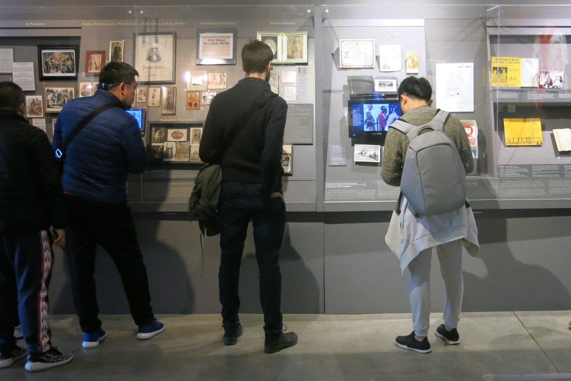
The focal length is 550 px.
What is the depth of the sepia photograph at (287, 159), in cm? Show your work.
Opposite edges: (287, 144), (286, 174)
True size ≈ 21.7 cm
Size in the image = √((287 − 286)² + (174 − 144)²) = 30 px
Depth = focal length × true size / size in the image = 550 × 21.7 / 30 = 397.8 cm
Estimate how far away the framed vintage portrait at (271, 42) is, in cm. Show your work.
Opposite edges: (274, 32), (274, 63)
True size ≈ 23.0 cm
Size in the image = 63 − 32 = 31 px
Depth = focal length × true size / size in the image = 550 × 23.0 / 31 = 408.1 cm
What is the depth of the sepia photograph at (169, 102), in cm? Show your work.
Opposite edges: (168, 86), (168, 115)
True size ≈ 21.2 cm
Size in the image = 115 − 86 = 29 px
Depth = focal length × true size / size in the image = 550 × 21.2 / 29 = 402.1 cm
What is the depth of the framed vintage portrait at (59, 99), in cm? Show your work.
Opposite edges: (44, 96), (74, 96)
True size ≈ 22.7 cm
Size in the image = 74 − 44 = 30 px
Depth = focal length × true size / size in the image = 550 × 22.7 / 30 = 416.2 cm
